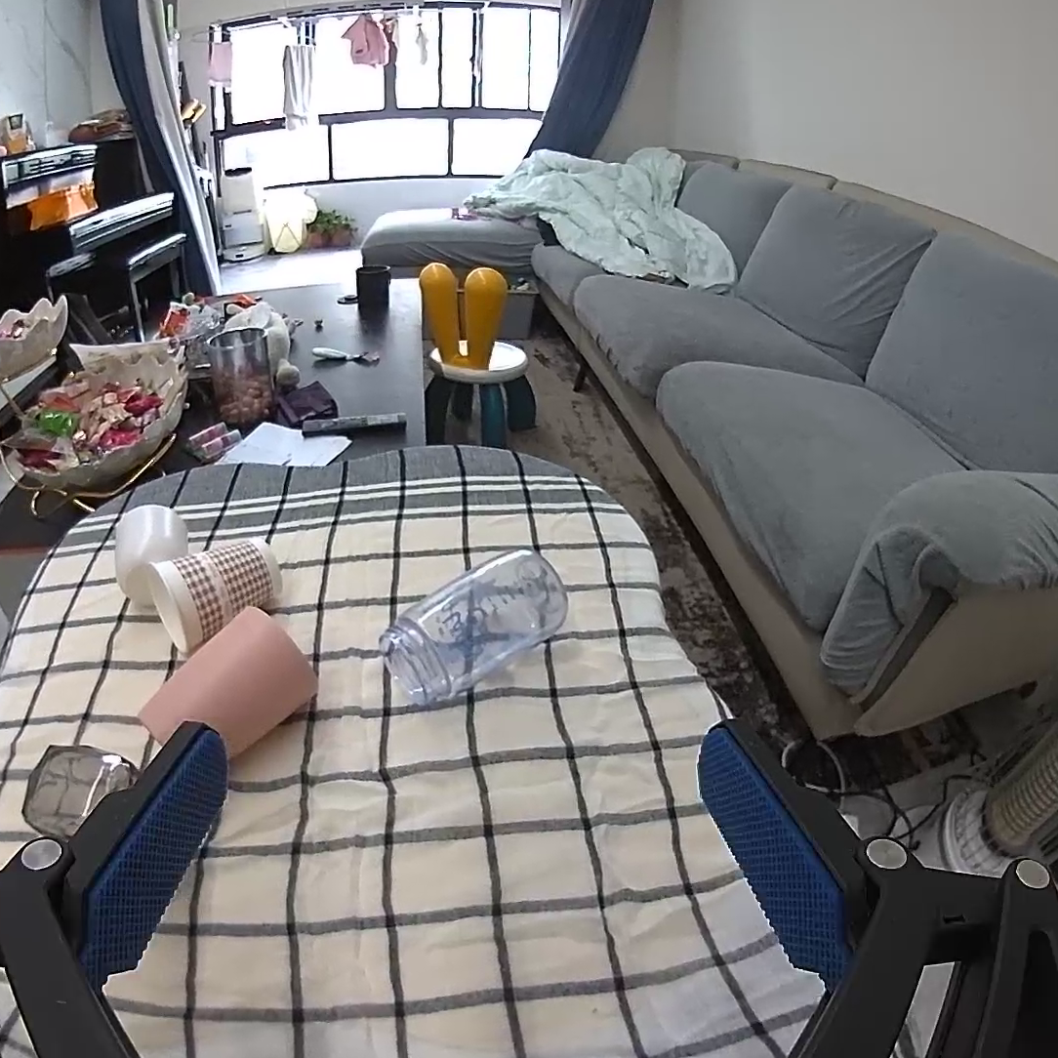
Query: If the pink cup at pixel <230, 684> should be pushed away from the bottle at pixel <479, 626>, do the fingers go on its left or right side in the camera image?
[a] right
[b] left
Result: a
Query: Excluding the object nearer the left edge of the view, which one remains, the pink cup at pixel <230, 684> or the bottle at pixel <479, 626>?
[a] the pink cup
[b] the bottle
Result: b
